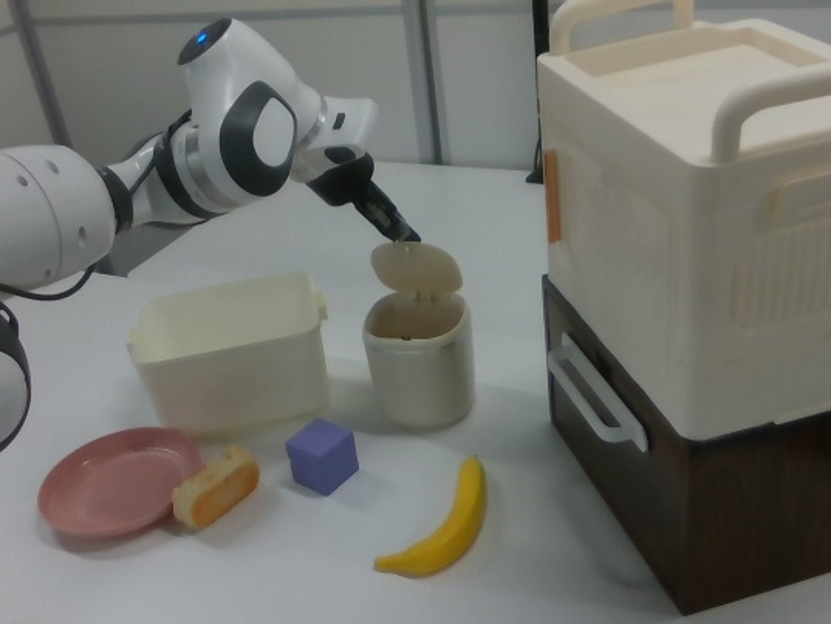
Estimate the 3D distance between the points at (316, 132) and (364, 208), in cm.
11.2
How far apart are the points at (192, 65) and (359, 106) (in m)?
0.176
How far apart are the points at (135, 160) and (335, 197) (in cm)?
22.1
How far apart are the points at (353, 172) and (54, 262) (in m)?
0.402
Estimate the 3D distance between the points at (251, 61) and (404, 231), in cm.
29.6
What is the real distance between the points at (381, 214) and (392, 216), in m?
0.013
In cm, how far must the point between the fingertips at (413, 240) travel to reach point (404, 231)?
3.1
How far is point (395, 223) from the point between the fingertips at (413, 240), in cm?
9.8
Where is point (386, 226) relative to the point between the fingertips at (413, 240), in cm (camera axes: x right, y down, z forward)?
-3.2, -0.2, -10.2
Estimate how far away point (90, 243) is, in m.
0.740
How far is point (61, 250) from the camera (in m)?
0.722
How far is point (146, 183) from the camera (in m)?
0.939
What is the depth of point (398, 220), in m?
1.068
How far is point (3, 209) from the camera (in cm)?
67.8
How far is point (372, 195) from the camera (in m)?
1.060
